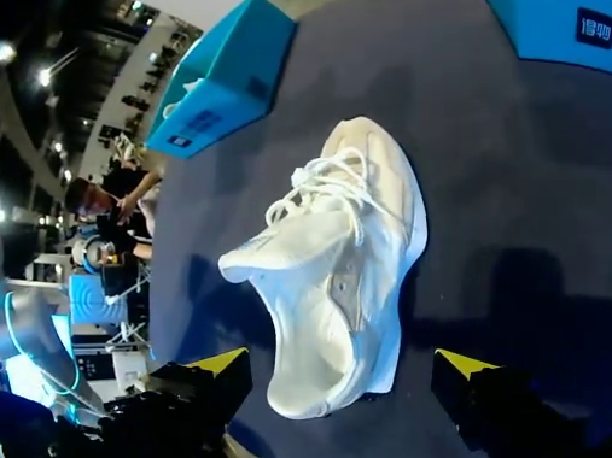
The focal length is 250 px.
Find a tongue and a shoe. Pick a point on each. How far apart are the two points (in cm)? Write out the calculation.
Tongue: at (299, 239), depth ≈ 14.0 cm
Shoe: at (334, 253), depth ≈ 15.3 cm
Difference in the image plane ≈ 2.1 cm
Depth difference = 15.3 − 14.0 = 1.3 cm
Distance = √(difference in the image plane² + depth difference²) = √(2.1² + 1.3²) = 2.5 cm
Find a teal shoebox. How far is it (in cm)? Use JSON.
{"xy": [238, 58], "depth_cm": 30.1}
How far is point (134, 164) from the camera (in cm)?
375.3
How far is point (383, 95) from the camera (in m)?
0.270
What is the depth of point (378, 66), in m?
0.275
